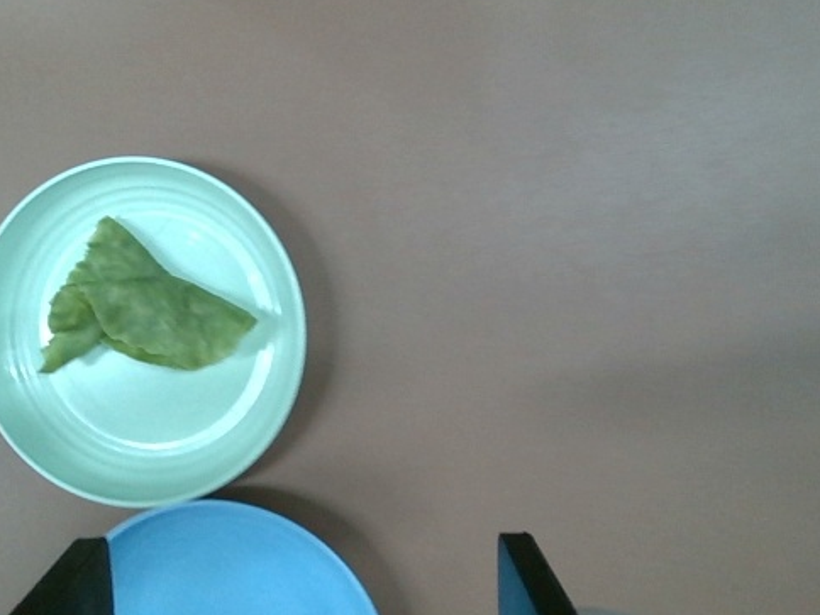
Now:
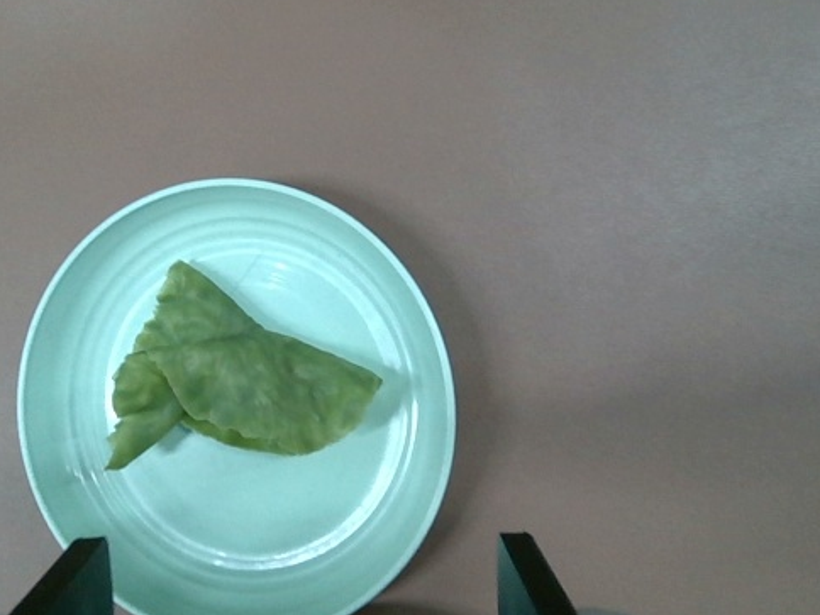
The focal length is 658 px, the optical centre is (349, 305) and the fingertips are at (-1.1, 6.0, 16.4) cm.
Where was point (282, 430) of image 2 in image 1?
[177, 350]
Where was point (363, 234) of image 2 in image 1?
[247, 209]
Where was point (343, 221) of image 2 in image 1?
[233, 198]
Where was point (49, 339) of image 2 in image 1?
out of view
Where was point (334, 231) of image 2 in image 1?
[228, 204]
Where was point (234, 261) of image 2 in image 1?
[150, 220]
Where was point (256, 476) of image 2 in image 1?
[156, 385]
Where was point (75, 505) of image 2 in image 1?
[11, 401]
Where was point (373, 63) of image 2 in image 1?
[269, 77]
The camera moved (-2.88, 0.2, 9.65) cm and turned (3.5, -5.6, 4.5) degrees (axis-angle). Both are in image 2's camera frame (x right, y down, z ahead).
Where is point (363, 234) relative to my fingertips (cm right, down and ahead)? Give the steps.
In image 1: (247, 209)
Lens distortion: small
Corrected for the turn = (247, 209) rotated by (-3.5, 5.6, -4.5) degrees = (307, 256)
Disparity in x = 307 − 363 = -56 px
Pixels from centre = 307 − 349 = -42 px
Depth = (focal length × move right − pixels from centre × move ahead) / disparity = (658 × (-2.88) − (-42) × 9.65) / (-56) = (-1895.04 − (-405.3)) / (-56) = -1489.74 / (-56) = 26.6 cm
Right of the camera = (x − centre x) × depth / focal length = (363 − 349) × 26.6 / 658 = 0.6 cm
Down from the camera = (y − centre y) × depth / focal length = (234 − 305) × 26.6 / 658 = -2.9 cm
From the fingertips = (right, down, depth) − fingertips = (0.6, -2.9, 26.6) − (-1.1, 6.0, 16.4) = (1.7, -8.9, 10.2) cm
Is that point where the fingertips would close? no
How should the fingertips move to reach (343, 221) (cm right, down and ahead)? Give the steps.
In image 1: (233, 198)
Lens distortion: small
Corrected for the turn = (233, 198) rotated by (-3.5, 5.6, -4.5) degrees = (293, 247)
Disparity in x = 293 − 343 = -50 px
Pixels from centre = 293 − 349 = -56 px
Depth = (focal length × move right − pixels from centre × move ahead) / disparity = (658 × (-2.88) − (-56) × 9.65) / (-50) = (-1895.04 − (-540.4)) / (-50) = -1354.64 / (-50) = 27.1 cm
Right of the camera = (x − centre x) × depth / focal length = (343 − 349) × 27.1 / 658 = -0.2 cm
Down from the camera = (y − centre y) × depth / focal length = (221 − 305) × 27.1 / 658 = -3.5 cm
From the fingertips = (right, down, depth) − fingertips = (-0.2, -3.5, 27.1) − (-1.1, 6.0, 16.4) = (0.9, -9.5, 10.7) cm
Is that point where the fingertips would close? no
